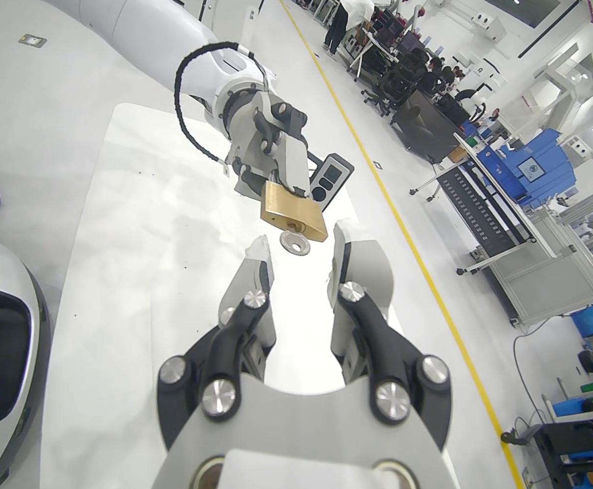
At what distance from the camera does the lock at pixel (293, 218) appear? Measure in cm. approximately 17.6 centimetres
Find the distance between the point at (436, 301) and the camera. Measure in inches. approximately 78.4 inches
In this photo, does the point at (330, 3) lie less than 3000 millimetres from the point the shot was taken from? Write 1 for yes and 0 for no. 0
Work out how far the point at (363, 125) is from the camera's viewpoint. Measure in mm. approximately 3576 millimetres
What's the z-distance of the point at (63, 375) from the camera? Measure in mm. approximately 246 millimetres
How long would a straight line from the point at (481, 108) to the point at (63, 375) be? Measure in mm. approximately 5007 millimetres
